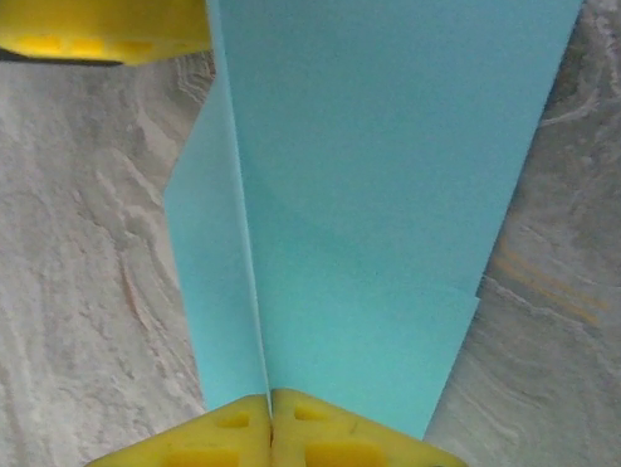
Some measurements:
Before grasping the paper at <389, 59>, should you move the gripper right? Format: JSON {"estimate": true}
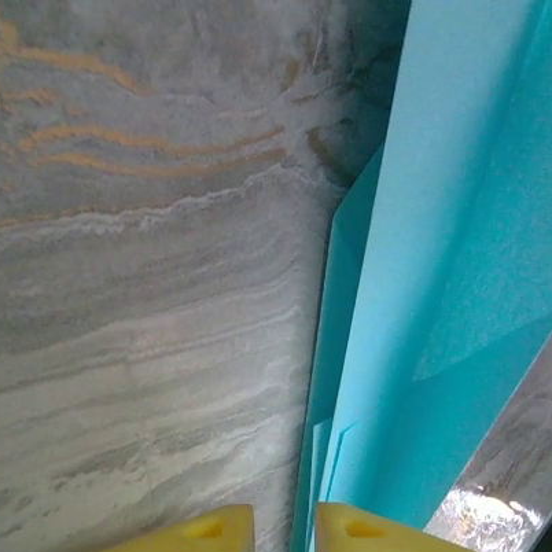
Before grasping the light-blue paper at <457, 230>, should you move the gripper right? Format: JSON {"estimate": true}
